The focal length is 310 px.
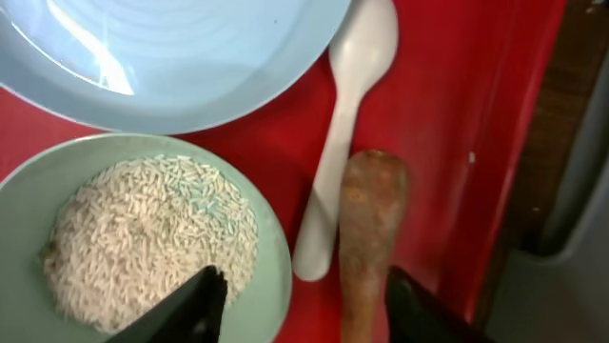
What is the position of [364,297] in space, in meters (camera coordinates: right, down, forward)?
(0.032, 0.067, 0.166)

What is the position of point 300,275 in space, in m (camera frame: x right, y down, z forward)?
(-0.003, 0.059, 0.175)

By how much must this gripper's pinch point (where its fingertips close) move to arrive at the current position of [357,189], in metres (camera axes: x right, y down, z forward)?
(0.025, -0.026, 0.049)

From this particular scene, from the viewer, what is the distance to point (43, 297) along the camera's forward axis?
0.437ft

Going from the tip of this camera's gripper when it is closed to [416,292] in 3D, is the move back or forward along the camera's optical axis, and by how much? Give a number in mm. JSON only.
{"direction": "back", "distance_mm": 21}

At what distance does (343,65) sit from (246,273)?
11.7 cm

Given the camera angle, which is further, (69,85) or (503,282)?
(503,282)

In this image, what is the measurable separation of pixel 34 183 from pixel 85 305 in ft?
0.200

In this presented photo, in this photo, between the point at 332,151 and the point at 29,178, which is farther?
the point at 332,151

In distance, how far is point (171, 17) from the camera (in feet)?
0.471

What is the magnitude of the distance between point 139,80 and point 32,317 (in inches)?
4.42

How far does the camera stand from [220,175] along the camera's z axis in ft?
0.503

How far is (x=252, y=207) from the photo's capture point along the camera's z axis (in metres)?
0.156

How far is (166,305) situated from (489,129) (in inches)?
7.13

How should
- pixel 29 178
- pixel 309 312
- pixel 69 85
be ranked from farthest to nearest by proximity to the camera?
pixel 309 312
pixel 69 85
pixel 29 178

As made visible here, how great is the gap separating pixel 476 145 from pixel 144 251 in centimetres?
18.9

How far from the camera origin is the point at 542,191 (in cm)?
19.5

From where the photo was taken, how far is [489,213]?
17.4 centimetres

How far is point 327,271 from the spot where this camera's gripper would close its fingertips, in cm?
8.4

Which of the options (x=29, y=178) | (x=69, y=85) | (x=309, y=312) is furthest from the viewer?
(x=309, y=312)

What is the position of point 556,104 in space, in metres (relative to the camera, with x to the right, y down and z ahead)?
(0.151, -0.041, 0.184)

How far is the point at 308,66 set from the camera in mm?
140

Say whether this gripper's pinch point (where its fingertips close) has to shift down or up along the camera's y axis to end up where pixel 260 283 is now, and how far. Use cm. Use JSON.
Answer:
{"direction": "down", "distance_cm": 2.2}

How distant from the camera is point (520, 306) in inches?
7.47

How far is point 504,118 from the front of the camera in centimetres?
16.8

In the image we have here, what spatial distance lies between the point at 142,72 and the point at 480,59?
0.177m

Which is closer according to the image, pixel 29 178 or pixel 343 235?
pixel 29 178
